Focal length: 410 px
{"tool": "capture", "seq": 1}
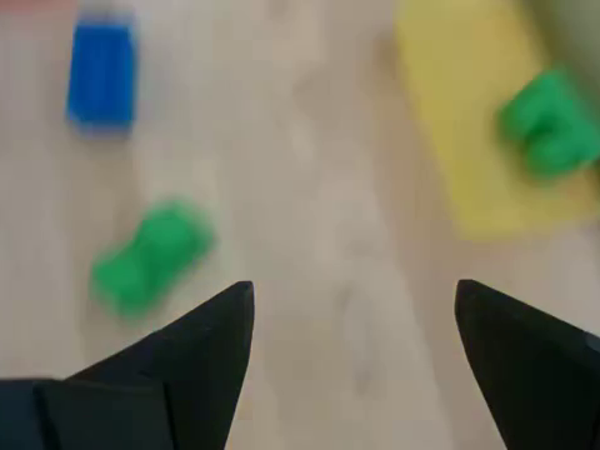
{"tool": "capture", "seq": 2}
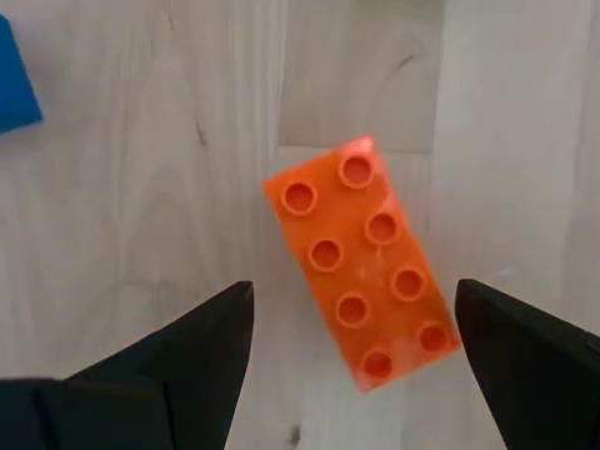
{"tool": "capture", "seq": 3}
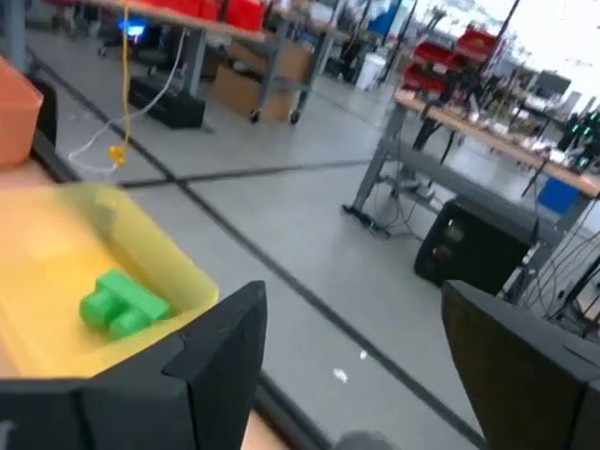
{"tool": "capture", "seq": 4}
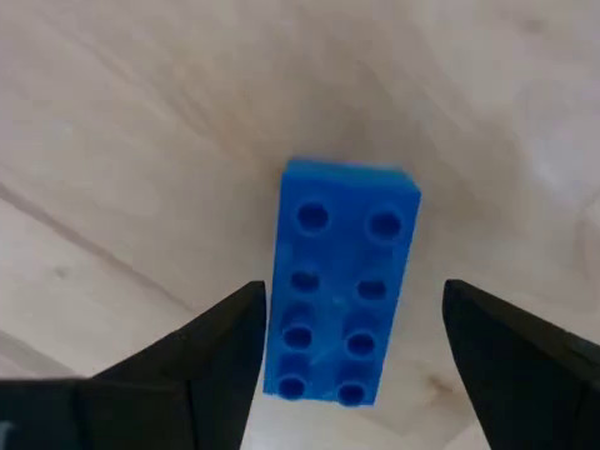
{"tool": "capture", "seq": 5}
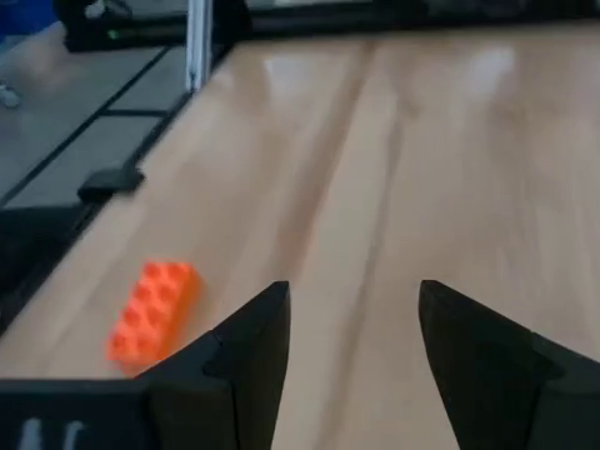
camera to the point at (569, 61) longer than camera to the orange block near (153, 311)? Yes
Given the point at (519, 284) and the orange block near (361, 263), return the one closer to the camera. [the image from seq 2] The orange block near (361, 263)
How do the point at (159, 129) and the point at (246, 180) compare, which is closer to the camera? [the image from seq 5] The point at (246, 180)
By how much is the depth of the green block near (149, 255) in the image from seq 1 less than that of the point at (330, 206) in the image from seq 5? 0.078 m
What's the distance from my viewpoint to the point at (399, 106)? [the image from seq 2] Around 0.126 m
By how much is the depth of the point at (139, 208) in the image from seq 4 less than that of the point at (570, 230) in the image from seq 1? 0.142 m
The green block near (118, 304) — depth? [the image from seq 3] Around 0.323 m
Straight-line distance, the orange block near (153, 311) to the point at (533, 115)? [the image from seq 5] Around 0.303 m
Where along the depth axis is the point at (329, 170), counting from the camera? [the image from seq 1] Around 0.258 m
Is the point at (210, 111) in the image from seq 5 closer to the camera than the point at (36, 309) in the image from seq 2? No
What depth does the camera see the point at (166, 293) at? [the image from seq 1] Around 0.232 m
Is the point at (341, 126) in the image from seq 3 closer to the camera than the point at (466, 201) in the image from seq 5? No
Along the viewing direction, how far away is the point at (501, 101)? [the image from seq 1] Around 0.278 m
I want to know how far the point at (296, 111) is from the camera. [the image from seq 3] Around 3.883 m
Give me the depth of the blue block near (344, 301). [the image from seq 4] Around 0.101 m
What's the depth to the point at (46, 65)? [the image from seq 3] Around 3.176 m
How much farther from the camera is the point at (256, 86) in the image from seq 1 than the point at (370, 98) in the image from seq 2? 0.139 m
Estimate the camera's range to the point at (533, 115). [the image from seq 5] Around 0.304 m
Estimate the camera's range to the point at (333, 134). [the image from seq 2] Around 0.127 m
